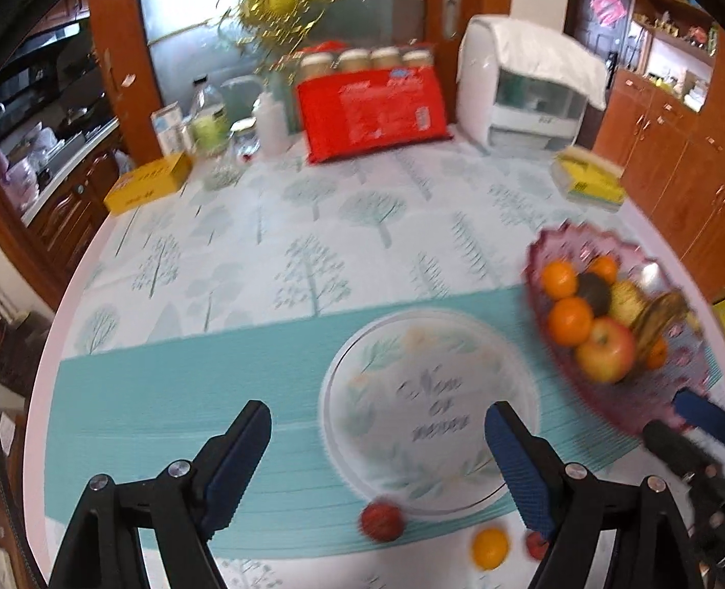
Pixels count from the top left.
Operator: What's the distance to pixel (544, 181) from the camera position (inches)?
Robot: Its depth is about 19.8 inches.
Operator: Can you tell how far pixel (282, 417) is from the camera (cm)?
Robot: 25.7 centimetres, roughly.
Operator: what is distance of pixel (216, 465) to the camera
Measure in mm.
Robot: Around 70 millimetres.
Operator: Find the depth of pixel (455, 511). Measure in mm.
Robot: It's about 199 millimetres away.
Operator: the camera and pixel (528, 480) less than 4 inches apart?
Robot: yes
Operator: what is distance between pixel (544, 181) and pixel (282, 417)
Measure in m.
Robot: It's about 0.587 metres.
